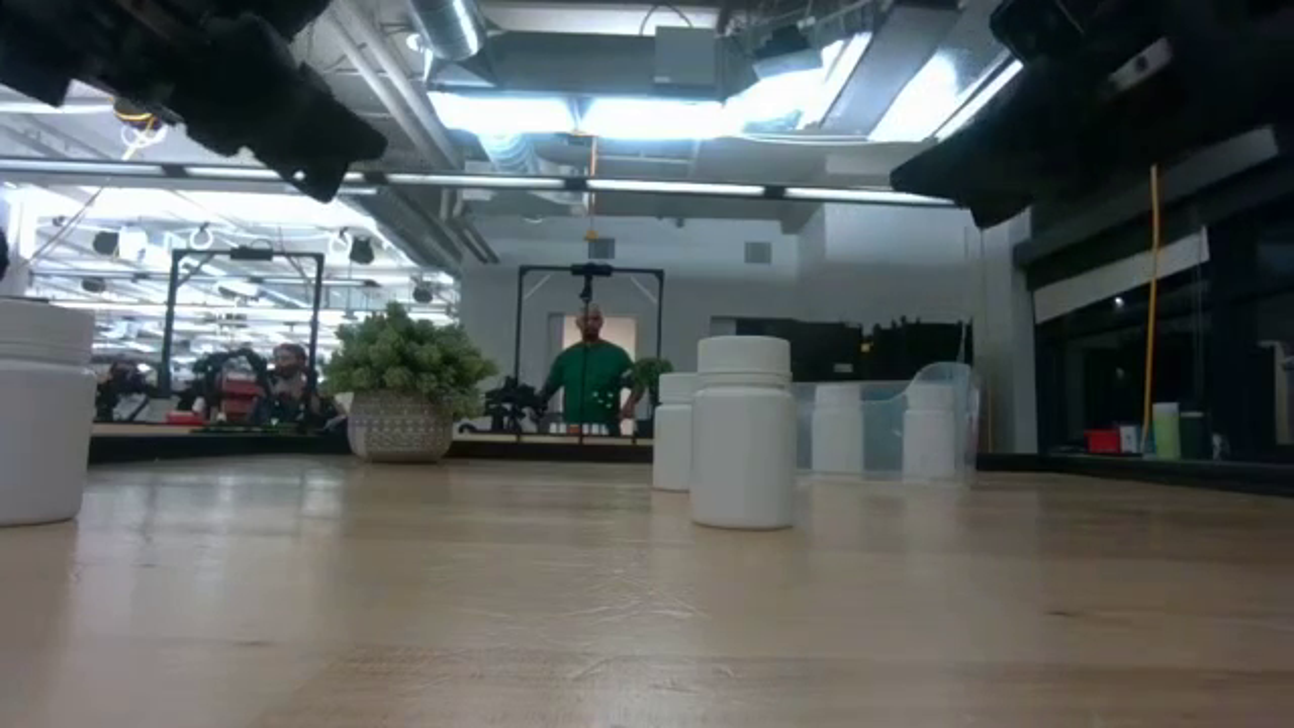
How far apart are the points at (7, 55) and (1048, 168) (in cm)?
53.0
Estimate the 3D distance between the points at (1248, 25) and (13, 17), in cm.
60.4
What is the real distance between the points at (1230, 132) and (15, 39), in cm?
61.6
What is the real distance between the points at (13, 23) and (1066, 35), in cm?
52.9
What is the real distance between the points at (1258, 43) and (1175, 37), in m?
0.11
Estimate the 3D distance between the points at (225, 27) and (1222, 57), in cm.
41.6
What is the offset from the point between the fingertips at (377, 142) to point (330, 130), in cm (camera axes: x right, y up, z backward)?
-2.0, 0.3, 0.8
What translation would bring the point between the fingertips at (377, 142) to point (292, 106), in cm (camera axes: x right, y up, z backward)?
-3.8, 1.5, 0.9
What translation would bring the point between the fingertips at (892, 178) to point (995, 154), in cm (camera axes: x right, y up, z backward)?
4.5, 0.7, 1.6
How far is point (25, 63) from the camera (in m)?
0.35
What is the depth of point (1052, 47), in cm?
33.9
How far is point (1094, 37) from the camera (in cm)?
30.9
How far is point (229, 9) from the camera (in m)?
0.34
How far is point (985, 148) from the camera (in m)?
0.33
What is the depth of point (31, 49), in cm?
34.1
